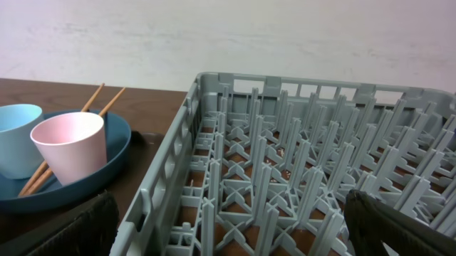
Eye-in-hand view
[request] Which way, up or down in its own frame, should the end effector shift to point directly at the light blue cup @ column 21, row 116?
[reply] In the gripper's own frame, pointing straight at the light blue cup @ column 21, row 116 requires the gripper to move down.
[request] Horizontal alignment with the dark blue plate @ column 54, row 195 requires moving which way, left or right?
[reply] Left, I think.
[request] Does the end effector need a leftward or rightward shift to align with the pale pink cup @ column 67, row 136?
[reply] Going by the photo, left.
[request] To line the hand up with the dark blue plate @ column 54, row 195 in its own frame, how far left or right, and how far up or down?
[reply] It's 7.4 inches to the left and 4.0 inches down in the gripper's frame.
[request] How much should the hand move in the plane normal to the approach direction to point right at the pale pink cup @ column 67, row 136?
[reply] The alignment correction needed for the pale pink cup @ column 67, row 136 in gripper coordinates is 8.3 inches to the left and 2.6 inches down.
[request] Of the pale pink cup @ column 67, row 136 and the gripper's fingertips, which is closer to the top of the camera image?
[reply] The pale pink cup @ column 67, row 136 is nearer the top of the camera image than the gripper's fingertips.
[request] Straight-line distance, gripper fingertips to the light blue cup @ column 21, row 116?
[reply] Approximately 14.1 inches.
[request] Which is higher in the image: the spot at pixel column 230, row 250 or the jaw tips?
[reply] In the image, the jaw tips appear higher than the spot at pixel column 230, row 250.
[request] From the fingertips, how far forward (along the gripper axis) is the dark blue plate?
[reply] Roughly 4.8 inches.
